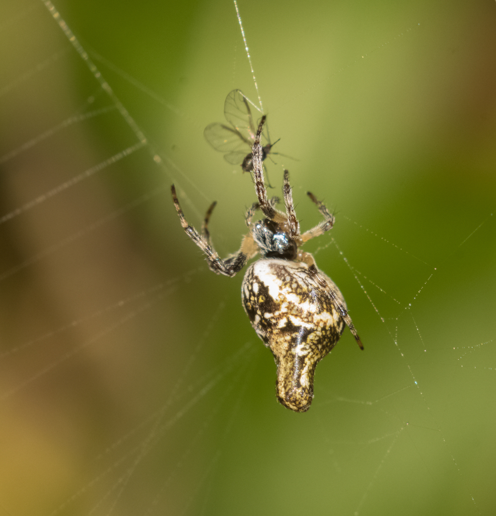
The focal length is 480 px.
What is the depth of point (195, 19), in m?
0.023
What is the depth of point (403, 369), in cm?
2.1
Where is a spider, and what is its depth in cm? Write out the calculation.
Pixel: (282, 286)
Edge pixels: (261, 117), (308, 406)
Apparent span = sqrt((308 - 261)^2 + (406 - 117)^2) = 293 px
Physical span: about 1.0 cm
Distance = focal length * physical span / apparent span = 480 * 1.0 / 293 = 1.6 cm
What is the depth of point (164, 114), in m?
0.025
